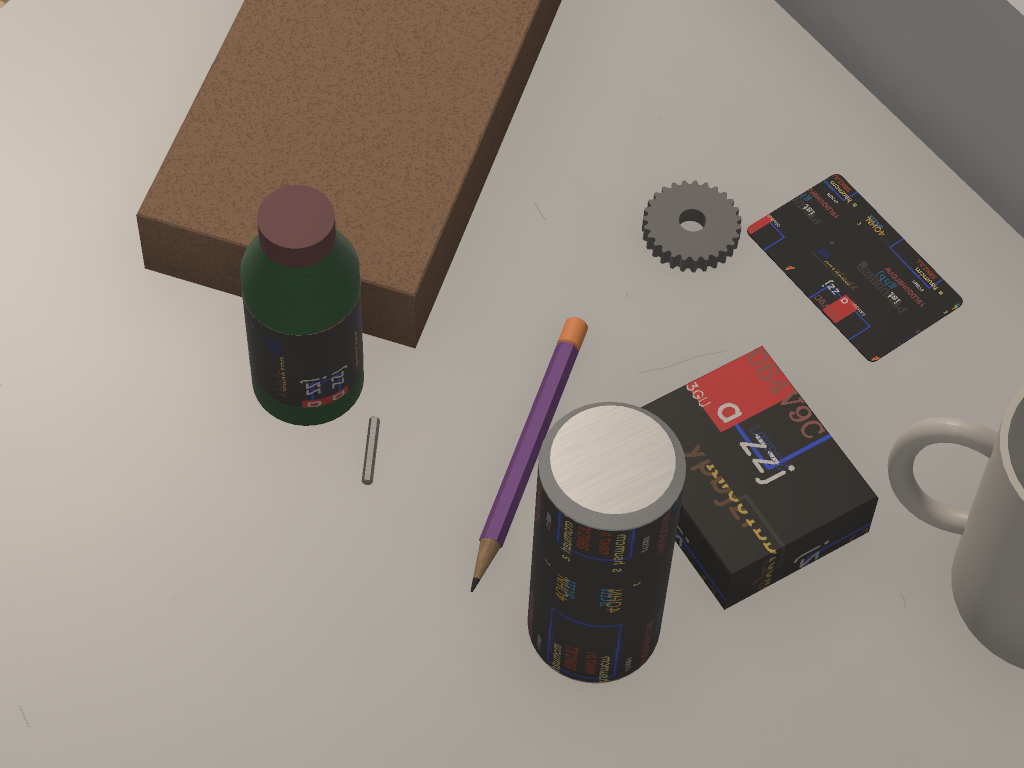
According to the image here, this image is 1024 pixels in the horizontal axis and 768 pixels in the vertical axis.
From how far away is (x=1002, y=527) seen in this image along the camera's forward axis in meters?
0.99

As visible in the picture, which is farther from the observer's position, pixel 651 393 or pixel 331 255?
pixel 651 393

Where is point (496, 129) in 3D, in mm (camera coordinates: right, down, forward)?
(-7, -112, 1162)

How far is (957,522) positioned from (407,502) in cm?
22.3

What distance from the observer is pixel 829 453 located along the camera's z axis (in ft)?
3.51

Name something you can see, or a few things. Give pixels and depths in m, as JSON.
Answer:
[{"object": "can", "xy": [603, 540], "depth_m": 0.941}, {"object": "bottle", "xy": [302, 309], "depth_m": 1.033}]

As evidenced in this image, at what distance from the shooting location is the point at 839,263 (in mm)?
1154

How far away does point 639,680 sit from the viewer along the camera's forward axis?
3.435ft

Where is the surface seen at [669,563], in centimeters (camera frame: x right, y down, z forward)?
(5.9, 6.7, 99.1)

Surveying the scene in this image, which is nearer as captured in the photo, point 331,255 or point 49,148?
point 331,255

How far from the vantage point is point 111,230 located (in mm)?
1155

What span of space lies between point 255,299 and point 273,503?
0.10 metres

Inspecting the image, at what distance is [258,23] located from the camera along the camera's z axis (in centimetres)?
116.5

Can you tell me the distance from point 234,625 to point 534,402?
158 mm

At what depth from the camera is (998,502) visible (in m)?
0.99

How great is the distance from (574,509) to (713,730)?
147 millimetres

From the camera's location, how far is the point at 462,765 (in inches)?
40.38

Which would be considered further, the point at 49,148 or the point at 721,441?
the point at 49,148
